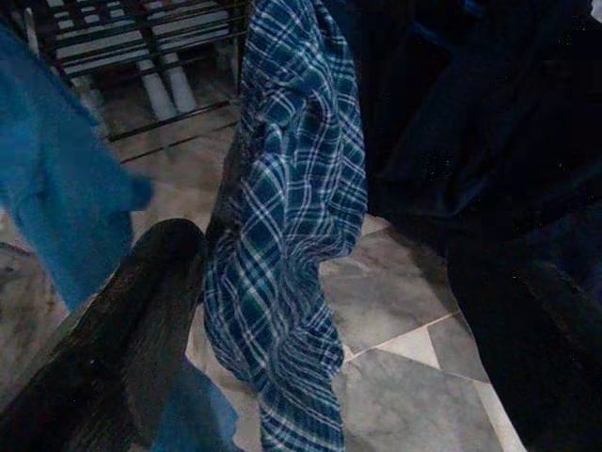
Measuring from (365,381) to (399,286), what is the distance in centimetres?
25.5

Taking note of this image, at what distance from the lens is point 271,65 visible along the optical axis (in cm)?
19.7

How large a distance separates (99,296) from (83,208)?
194mm

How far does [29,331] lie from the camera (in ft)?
2.91

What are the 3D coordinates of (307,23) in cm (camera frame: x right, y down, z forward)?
(0.1, -10.3, 19.3)

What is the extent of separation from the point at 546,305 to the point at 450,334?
89.7 centimetres

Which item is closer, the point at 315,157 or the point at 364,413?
the point at 315,157

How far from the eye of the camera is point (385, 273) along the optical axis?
0.98 m

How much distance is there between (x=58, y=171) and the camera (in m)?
0.21

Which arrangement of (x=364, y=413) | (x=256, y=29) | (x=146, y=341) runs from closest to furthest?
1. (x=146, y=341)
2. (x=256, y=29)
3. (x=364, y=413)

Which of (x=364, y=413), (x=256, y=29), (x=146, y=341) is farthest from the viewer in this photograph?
(x=364, y=413)

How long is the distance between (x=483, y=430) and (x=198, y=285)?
2.821ft

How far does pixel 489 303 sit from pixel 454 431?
0.82m

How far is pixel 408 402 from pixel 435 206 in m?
0.51

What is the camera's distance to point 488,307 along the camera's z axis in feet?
0.27

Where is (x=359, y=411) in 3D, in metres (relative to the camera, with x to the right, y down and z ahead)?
(0.112, 0.379, 0.780)

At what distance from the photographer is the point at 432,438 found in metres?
0.75

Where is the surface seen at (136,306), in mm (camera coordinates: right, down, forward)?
(-28, 13, 64)

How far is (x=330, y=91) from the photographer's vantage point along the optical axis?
201mm

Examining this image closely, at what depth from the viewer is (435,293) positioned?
94.7cm

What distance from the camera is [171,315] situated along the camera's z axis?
0.252 ft

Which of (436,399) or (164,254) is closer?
(164,254)

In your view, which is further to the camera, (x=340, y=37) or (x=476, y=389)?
(x=476, y=389)
